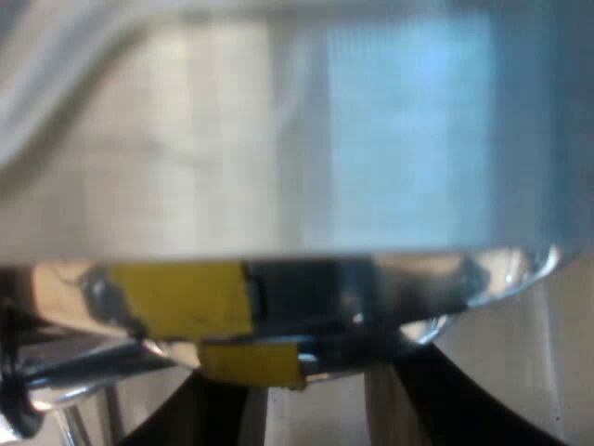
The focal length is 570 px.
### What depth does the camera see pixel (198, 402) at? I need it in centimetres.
7.6 cm

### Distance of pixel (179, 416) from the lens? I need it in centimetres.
7.2 cm

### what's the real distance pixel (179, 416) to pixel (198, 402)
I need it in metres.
0.004 m

